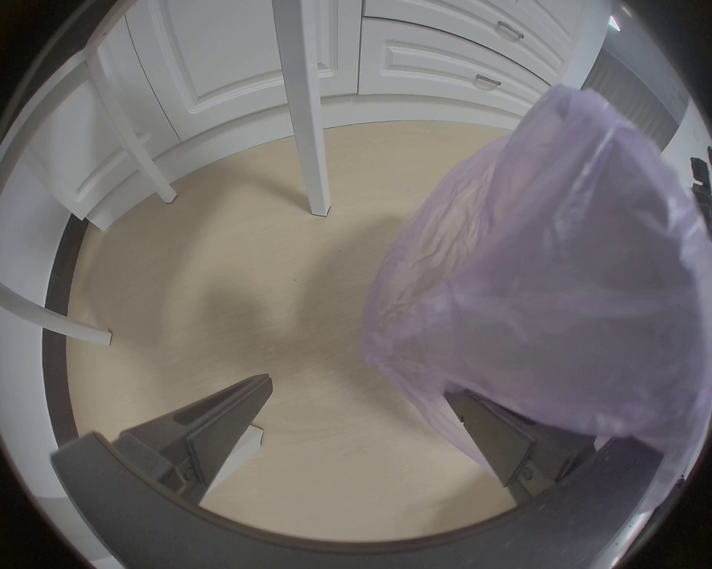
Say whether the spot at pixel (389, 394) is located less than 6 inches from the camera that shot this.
No
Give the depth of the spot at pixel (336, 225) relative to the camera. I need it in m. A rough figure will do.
Somewhere near 0.29 meters.
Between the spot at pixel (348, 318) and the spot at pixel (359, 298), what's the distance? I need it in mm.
My estimate is 30 millimeters.
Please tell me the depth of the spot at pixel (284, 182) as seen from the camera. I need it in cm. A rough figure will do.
32 centimeters.
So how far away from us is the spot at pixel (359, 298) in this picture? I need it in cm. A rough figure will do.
Approximately 25 centimeters.
